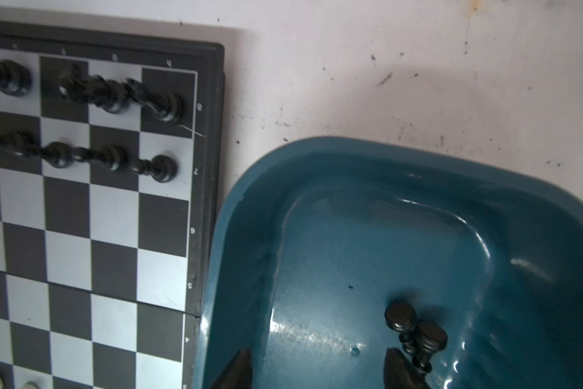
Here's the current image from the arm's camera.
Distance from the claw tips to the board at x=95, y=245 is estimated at 6.8in.
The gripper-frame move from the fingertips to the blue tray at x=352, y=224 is 1.0in to the right, 0.6in up and 3.1in forward.
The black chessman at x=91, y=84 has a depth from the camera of 5.3in.
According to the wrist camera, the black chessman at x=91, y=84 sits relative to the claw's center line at 3.6in up.
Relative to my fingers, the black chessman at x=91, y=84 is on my left.
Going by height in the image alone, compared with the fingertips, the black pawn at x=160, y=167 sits higher.
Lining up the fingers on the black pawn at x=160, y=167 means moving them 3.6in to the left and 2.0in up.
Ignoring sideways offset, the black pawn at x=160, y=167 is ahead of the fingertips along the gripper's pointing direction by 3.2in.
